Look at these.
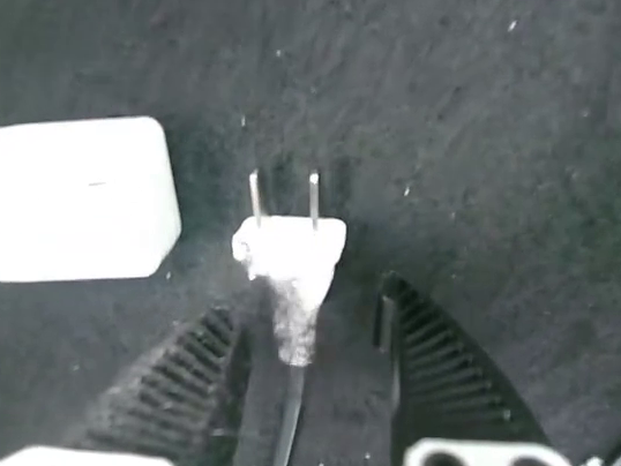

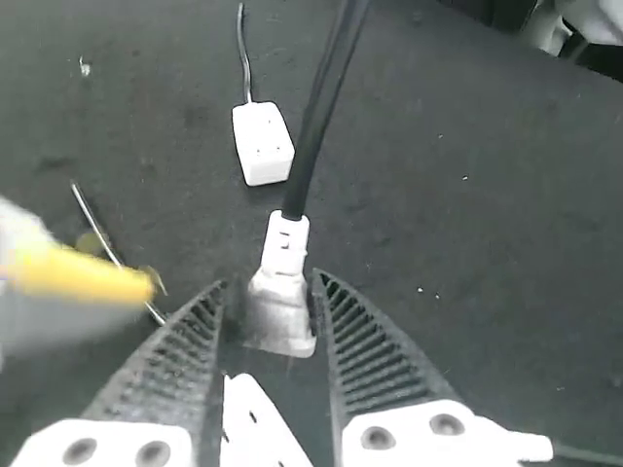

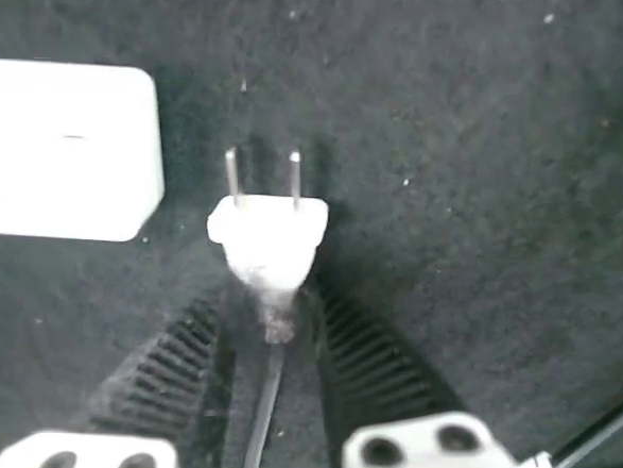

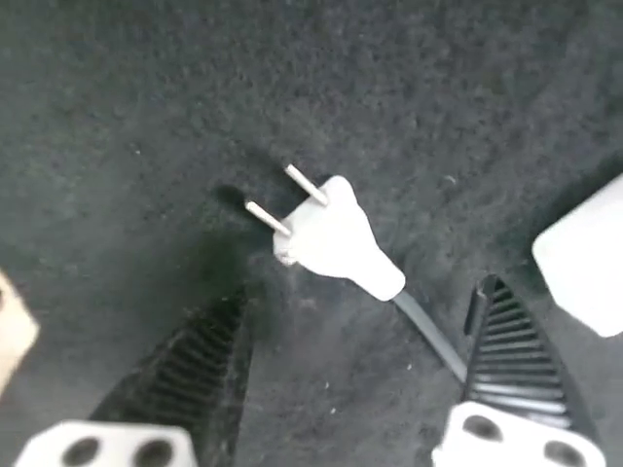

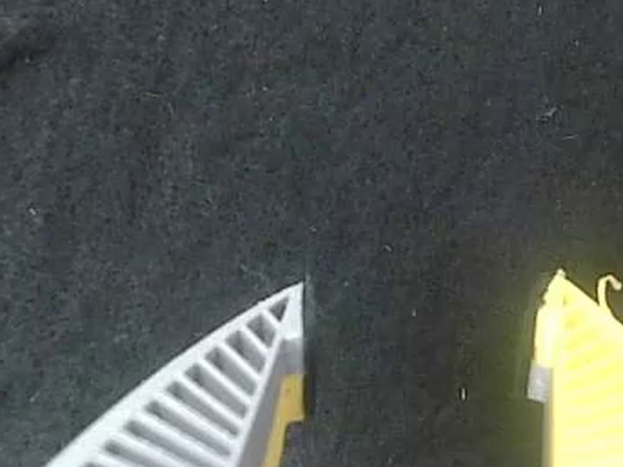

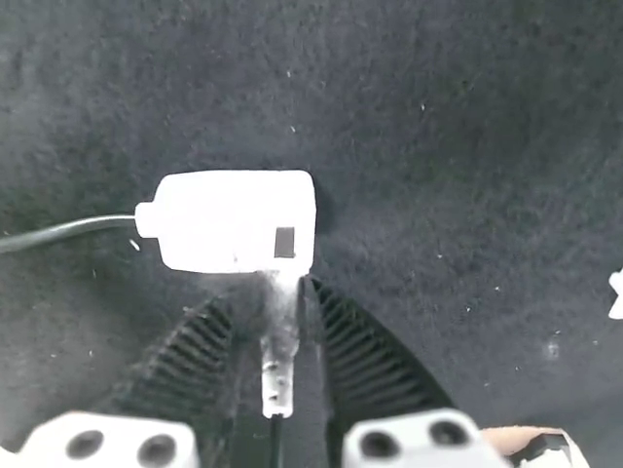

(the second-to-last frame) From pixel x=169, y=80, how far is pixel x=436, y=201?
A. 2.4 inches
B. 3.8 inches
A

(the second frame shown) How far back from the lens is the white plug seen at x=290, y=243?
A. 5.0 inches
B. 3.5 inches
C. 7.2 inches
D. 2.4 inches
A

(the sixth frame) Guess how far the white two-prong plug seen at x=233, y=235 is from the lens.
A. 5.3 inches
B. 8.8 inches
A

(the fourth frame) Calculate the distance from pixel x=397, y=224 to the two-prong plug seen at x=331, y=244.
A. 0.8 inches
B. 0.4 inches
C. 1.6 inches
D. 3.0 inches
A

